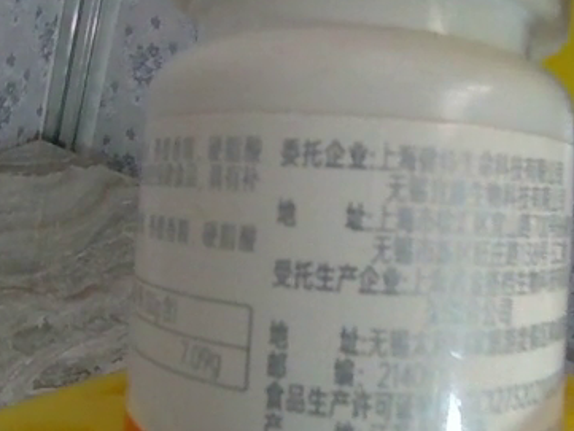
Point column 126, row 198 lies at roughly 0.60 m from the camera.
From the lens, point column 19, row 430 is about 0.07 m away.
Point column 156, row 240 appears at a camera distance of 0.06 m.
Comparing point column 56, row 430 and point column 85, row 293, the more distant object is point column 85, row 293.
The camera is separated from point column 186, row 377 by 0.06 m.
